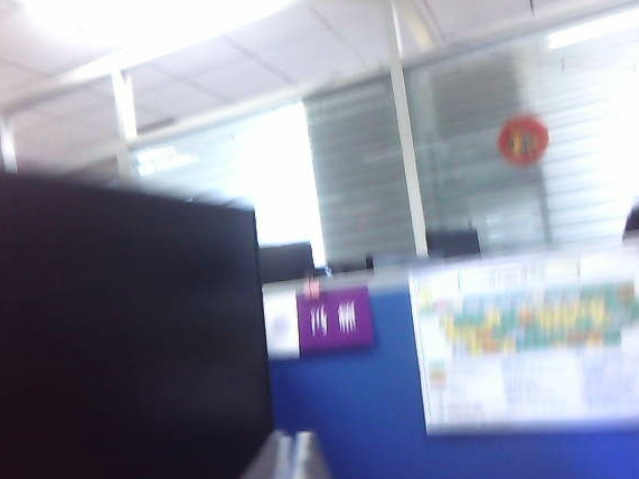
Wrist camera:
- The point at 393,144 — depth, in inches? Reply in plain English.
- Seen from the camera, the point at 393,144 lies at a depth of 81.5in.
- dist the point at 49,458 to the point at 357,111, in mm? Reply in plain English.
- A string stretched from the point at 49,458 to the point at 357,111 would measure 1973mm.
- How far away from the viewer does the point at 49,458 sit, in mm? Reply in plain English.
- From the viewpoint of this photo, the point at 49,458 is 317mm away.
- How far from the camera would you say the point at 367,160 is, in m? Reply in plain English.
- The point at 367,160 appears at a camera distance of 2.114m.
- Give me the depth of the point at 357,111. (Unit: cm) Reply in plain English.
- From where the picture was taken, the point at 357,111 is about 214.2cm away.
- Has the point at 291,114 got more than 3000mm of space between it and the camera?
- nope
